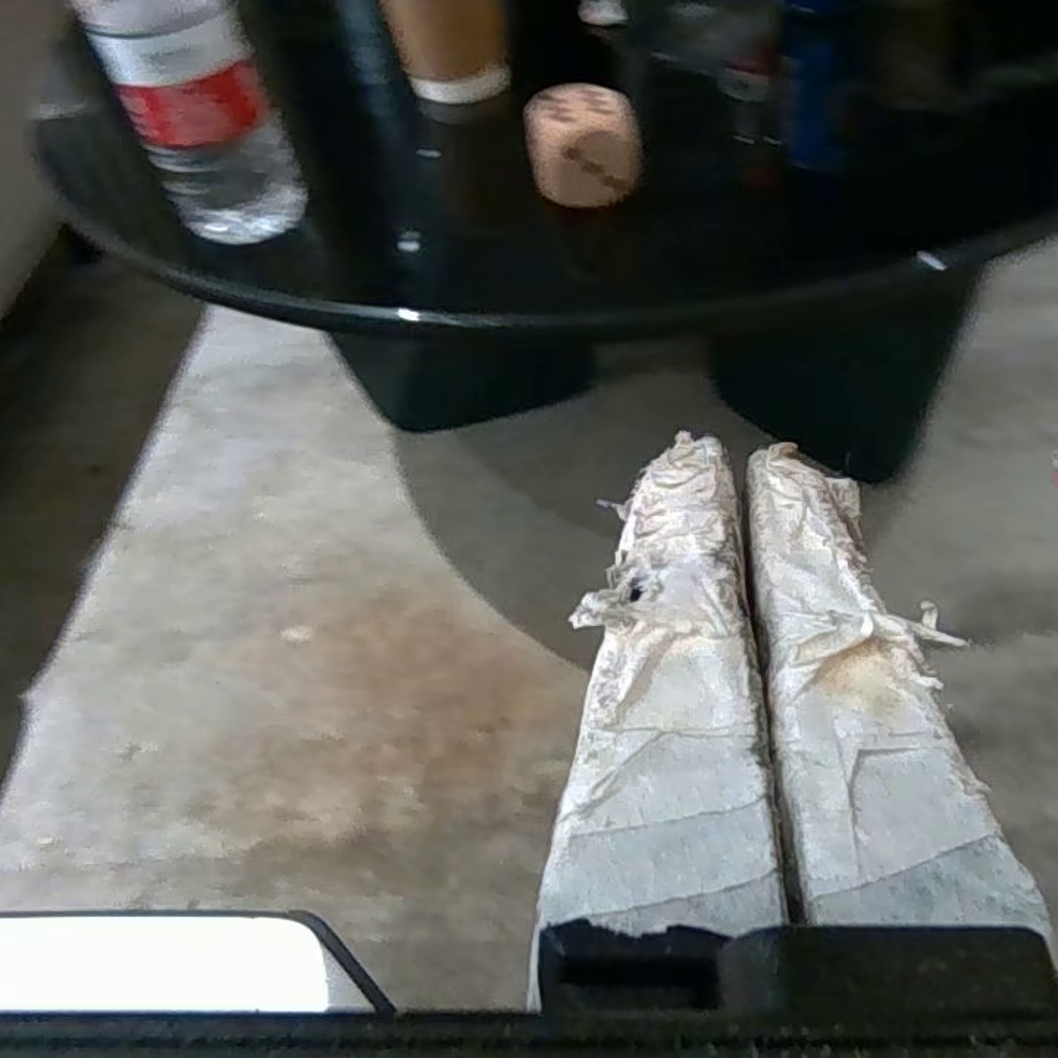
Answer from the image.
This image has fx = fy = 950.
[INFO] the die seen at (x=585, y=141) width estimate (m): 0.063
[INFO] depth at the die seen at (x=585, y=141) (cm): 50.5
